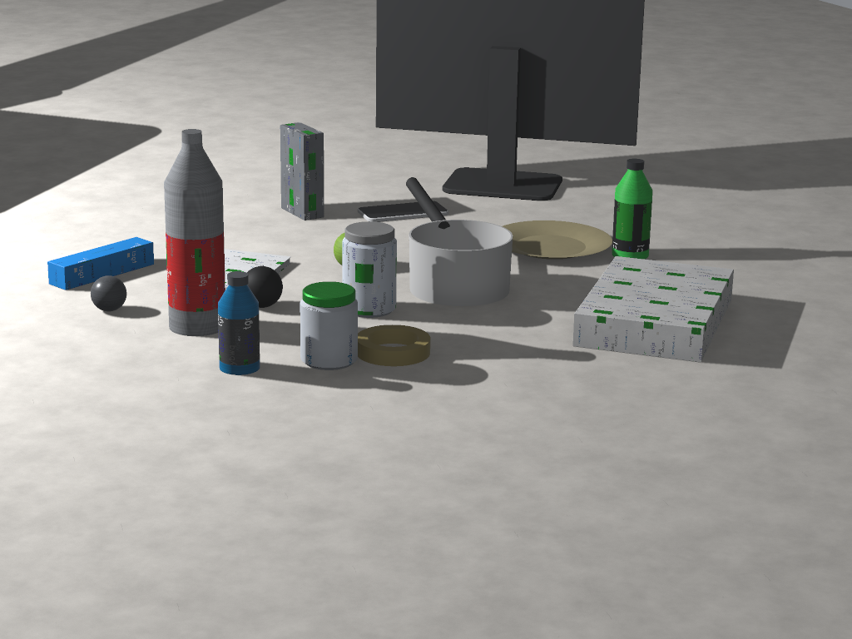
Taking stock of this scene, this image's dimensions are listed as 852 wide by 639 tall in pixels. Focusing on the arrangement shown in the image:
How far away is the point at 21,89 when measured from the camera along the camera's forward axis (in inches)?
169.13

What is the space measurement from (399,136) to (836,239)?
106.9 cm

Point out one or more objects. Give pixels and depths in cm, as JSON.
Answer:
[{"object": "monitor", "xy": [510, 79], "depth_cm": 346.5}]

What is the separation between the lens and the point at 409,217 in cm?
335.0

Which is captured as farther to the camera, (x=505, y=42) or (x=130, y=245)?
(x=505, y=42)

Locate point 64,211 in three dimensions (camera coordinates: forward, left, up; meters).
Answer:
(3.363, 0.675, 0.201)

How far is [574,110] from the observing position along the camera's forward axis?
3.48 metres

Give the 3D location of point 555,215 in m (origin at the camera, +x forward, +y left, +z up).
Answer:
(3.391, -0.244, 0.197)

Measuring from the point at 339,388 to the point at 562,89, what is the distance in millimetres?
1125

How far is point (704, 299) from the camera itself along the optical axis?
279.3 cm

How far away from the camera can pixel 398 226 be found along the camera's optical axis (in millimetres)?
3307

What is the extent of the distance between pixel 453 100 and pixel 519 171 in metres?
0.22

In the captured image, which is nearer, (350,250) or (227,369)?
(227,369)

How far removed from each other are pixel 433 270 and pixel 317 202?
50.7 cm

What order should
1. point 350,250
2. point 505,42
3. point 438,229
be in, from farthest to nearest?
point 505,42 → point 438,229 → point 350,250

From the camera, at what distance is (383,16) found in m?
3.51

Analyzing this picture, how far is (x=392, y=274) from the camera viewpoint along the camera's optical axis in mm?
2839

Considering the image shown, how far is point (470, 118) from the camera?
11.601 ft
